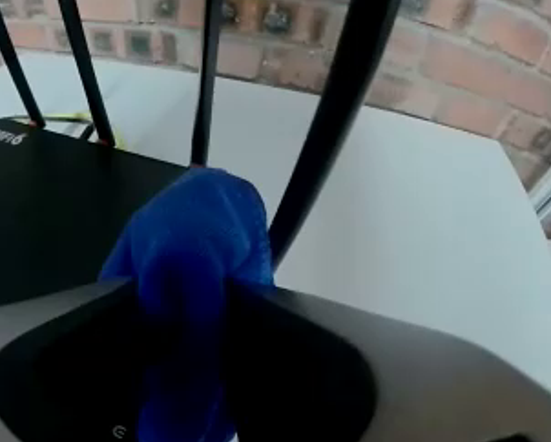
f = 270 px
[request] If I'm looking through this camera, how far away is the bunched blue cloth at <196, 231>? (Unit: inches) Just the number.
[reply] 3.7
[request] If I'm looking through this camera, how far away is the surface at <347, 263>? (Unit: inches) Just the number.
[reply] 9.1
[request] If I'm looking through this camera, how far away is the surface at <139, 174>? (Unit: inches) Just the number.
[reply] 6.7
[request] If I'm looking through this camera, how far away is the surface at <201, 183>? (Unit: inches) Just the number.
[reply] 4.2
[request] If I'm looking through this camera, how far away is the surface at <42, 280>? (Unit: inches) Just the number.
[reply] 4.7
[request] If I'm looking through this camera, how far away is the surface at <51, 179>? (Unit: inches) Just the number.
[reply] 5.8
